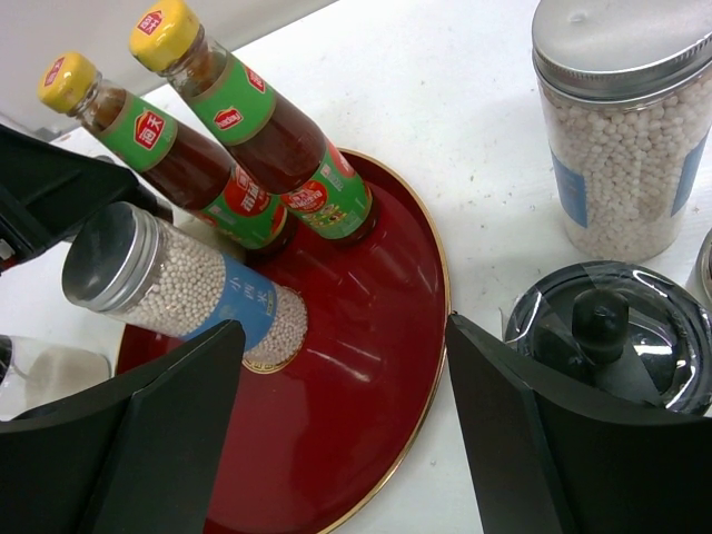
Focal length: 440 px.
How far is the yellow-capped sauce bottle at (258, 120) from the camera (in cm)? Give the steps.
Physical size ≈ 4.2 cm
Endpoints: (228, 151), (283, 96)
Size in the image = √((283 − 228)² + (151 − 96)²) = 78 px
Depth = focal length × physical size / size in the image = 440 × 4.2 / 78 = 23.7 cm
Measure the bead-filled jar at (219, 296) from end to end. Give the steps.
Physical size ≈ 15.3 cm
Endpoints: (74, 243), (306, 329)
Size in the image = √((306 − 74)² + (329 − 243)²) = 247 px
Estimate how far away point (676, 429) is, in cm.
4.2
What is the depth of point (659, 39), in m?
0.127
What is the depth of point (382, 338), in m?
0.295
